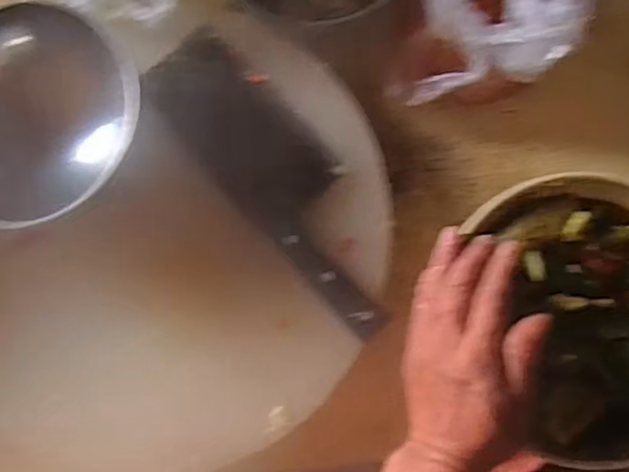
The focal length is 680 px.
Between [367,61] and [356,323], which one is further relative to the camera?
[367,61]

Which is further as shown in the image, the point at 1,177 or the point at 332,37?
the point at 332,37

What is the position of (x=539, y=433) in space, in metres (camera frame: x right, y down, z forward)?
(0.150, 0.132, 0.452)

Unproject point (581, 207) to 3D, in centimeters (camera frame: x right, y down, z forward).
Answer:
(19.2, -2.0, 50.1)

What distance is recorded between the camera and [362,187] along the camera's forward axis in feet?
1.756

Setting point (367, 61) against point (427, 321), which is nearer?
point (427, 321)

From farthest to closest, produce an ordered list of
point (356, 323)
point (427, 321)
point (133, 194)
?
point (133, 194), point (356, 323), point (427, 321)

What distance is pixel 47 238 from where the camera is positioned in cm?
55.5

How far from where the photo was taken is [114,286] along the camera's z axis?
0.555 meters

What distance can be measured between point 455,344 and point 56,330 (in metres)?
0.327

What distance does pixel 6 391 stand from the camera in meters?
0.545

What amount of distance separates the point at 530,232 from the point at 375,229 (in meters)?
0.115

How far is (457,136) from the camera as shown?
0.584 meters

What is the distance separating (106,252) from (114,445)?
0.158 meters

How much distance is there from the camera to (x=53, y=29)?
506 millimetres

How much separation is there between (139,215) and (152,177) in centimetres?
3.3

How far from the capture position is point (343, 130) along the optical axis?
0.542m

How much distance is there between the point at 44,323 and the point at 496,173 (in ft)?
1.305

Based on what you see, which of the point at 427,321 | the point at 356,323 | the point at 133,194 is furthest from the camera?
the point at 133,194

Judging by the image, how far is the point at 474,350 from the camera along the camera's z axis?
0.425m

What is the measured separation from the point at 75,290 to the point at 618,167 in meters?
0.458

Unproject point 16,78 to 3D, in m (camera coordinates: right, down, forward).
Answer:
(-0.222, -0.117, 0.504)

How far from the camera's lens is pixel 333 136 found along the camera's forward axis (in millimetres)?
540
